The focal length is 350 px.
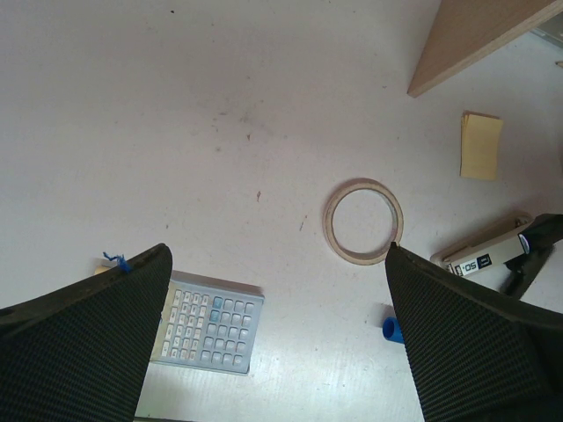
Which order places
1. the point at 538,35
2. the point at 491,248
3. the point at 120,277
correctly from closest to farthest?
the point at 120,277
the point at 491,248
the point at 538,35

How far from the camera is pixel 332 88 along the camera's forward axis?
38.7 centimetres

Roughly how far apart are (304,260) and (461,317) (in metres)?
0.28

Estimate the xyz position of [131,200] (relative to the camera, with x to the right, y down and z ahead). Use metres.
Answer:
(-0.147, -0.010, 0.336)

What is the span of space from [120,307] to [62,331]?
0.03 meters

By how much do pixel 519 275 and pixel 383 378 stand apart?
210 mm

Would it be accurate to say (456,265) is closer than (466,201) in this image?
Yes

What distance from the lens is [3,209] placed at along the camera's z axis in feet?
1.02

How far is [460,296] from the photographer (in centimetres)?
9.0

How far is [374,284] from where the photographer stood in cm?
38.8

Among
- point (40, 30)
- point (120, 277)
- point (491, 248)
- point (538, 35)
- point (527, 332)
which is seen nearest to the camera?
point (527, 332)

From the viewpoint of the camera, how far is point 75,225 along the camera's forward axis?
32.4 centimetres

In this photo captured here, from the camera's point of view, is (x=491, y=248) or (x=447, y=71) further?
(x=491, y=248)

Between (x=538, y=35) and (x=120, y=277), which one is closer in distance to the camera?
(x=120, y=277)

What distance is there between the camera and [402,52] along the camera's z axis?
1.340 feet

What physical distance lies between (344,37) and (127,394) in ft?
1.32

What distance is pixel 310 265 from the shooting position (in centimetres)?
37.3

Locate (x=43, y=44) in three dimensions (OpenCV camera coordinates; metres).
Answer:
(-0.226, -0.158, 0.325)

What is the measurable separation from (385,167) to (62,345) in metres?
0.37

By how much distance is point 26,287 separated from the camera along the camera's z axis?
0.31 meters

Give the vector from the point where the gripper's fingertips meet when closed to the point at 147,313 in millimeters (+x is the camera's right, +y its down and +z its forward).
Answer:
(-46, 19, -26)

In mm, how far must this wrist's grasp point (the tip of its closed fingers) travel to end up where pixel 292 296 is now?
230

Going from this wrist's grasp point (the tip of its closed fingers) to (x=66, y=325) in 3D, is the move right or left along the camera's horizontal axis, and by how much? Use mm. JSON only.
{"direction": "left", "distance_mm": 46}

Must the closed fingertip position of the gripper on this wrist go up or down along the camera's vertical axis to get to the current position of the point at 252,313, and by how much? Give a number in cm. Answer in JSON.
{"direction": "down", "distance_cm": 8.6}

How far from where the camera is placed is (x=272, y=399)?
358mm

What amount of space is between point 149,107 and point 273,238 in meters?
0.18

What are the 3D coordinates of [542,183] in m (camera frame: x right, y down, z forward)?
(0.340, -0.036, 0.447)
